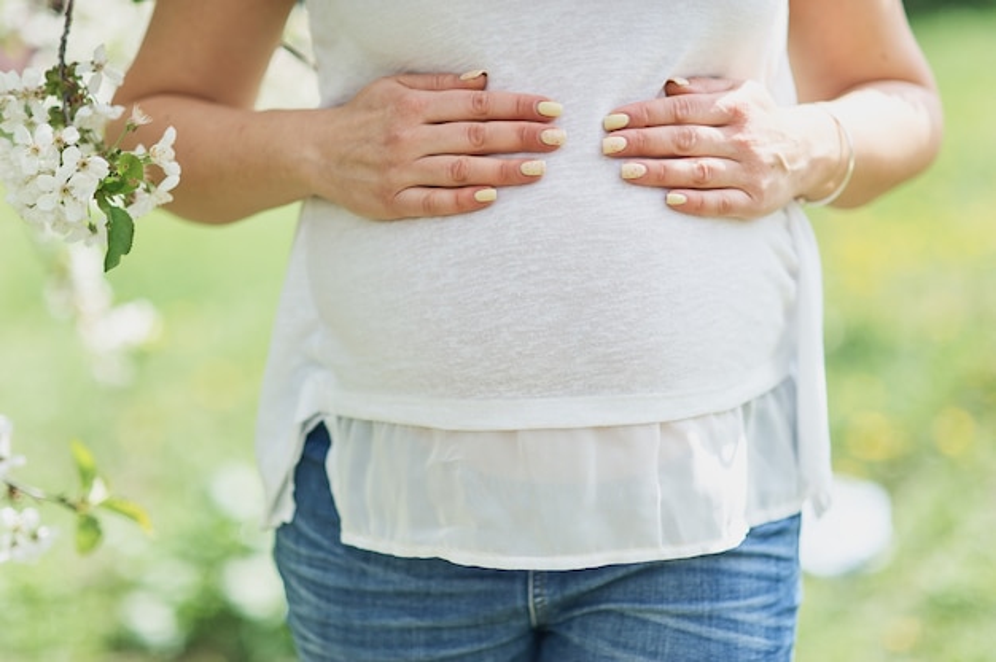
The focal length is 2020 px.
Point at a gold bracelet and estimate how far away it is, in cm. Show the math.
Position in the image: (850, 163)
Edge pixels: (828, 204), (842, 123)
Size in the image = sqrt((842 - 828)**2 + (204 - 123)**2) = 82 px
True size ~ 5.6 cm
Depth = focal length * true size / size in the image = 2020 * 5.6 / 82 = 138.0 cm
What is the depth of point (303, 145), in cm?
134.5
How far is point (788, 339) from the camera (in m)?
1.387
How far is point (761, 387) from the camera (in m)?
1.349
